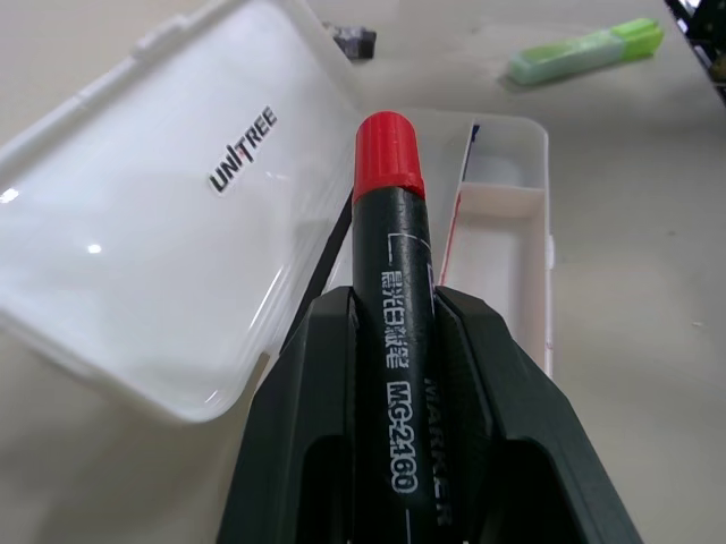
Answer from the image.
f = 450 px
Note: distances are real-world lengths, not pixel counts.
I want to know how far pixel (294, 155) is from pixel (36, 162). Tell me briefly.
Straight line: 3.7 inches.
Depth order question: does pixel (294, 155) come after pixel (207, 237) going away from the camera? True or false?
True
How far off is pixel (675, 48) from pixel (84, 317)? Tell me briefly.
15.5 inches or so.
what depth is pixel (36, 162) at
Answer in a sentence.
Its depth is about 4.3 inches.
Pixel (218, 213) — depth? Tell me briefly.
Somewhere near 5.9 inches.
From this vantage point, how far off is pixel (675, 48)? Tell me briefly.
12.3 inches or so.
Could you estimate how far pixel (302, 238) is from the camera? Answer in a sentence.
The camera is 7.1 inches from pixel (302, 238).
